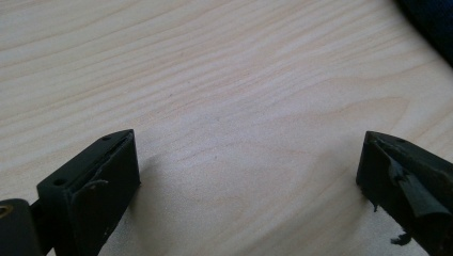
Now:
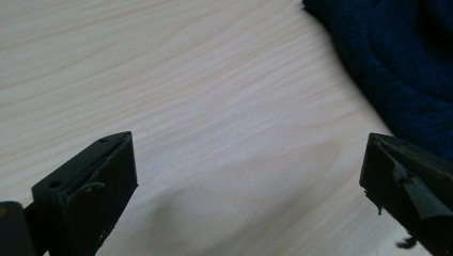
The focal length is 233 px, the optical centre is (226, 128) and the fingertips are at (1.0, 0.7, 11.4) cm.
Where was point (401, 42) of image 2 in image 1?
out of view
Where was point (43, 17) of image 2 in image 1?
out of view
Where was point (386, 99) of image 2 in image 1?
out of view
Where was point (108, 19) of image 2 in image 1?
out of view
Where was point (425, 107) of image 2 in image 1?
out of view
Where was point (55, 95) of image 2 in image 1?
[88, 47]
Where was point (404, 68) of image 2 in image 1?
out of view
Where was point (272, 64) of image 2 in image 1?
[323, 15]
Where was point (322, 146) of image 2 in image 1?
[386, 100]
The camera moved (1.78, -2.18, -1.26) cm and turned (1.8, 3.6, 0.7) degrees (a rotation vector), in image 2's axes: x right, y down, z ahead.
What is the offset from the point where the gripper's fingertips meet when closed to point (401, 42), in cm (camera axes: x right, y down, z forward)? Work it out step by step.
Same point in image 1: out of view, so can't triangulate
Depth by eye ≈ 14.1 cm
Right of the camera = (x − centre x) × depth ÷ focal length = (401 − 226) × 14.1 ÷ 233 = 10.6 cm
Down from the camera = (y − centre y) × depth ÷ focal length = (42 − 128) × 14.1 ÷ 233 = -5.2 cm
From the fingertips = (right, down, depth) − fingertips = (10.6, -5.2, 14.1) − (1.0, 0.7, 11.4) = (9.6, -5.9, 2.7) cm
Would the fingertips close on that exact spot? no
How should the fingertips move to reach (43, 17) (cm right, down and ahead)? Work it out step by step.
Same point in image 1: out of view, so can't triangulate
Depth by eye ≈ 17.6 cm
Right of the camera ≈ -14.0 cm
Down from the camera ≈ -8.5 cm
From the fingertips = (right, down, depth) − fingertips = (-14.0, -8.5, 17.6) − (1.0, 0.7, 11.4) = (-15.0, -9.2, 6.2) cm
Would the fingertips close on that exact spot? no
